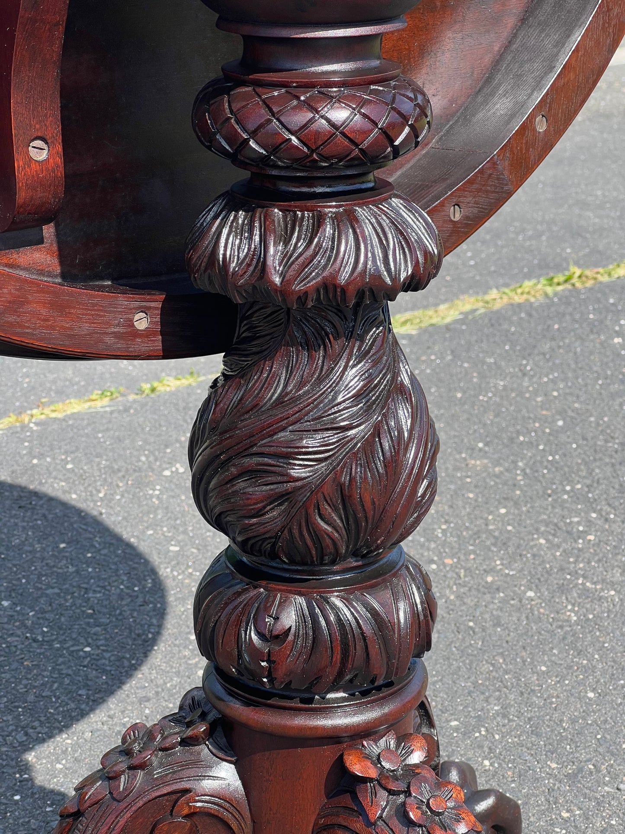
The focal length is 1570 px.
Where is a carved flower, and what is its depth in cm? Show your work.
Pixel: (384, 768)
Edges: (358, 798), (416, 735)
Span in the image = √((416 − 358)² + (798 − 735)²) = 86 px
True span ≈ 5.1 cm
Distance from the camera = focal length × true span / span in the image = 1570 × 5.1 / 86 = 93.1 cm
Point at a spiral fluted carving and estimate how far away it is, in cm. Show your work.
Pixel: (314, 437)
Edges: (304, 562), (324, 307)
Span in the image = √((324 − 304)² + (562 − 307)²) = 256 px
True span ≈ 14.8 cm
Distance from the camera = focal length × true span / span in the image = 1570 × 14.8 / 256 = 90.8 cm
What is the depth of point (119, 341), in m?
0.921
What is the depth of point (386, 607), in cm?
93.0
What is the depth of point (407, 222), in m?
0.889
